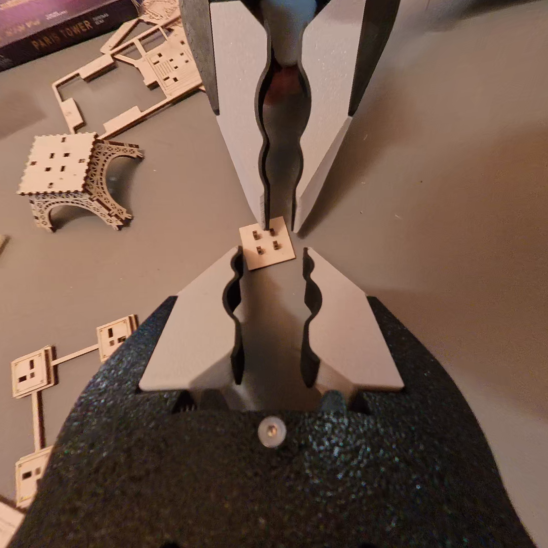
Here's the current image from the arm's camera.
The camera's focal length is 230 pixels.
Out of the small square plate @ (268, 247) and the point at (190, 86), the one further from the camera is the point at (190, 86).
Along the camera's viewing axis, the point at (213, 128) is 19.0 centimeters out.
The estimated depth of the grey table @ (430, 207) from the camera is 15.4 centimeters.
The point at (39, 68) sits 22.9 centimeters from the camera.
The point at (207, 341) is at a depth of 7.5 centimeters.
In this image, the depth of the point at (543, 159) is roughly 15.4 centimeters.
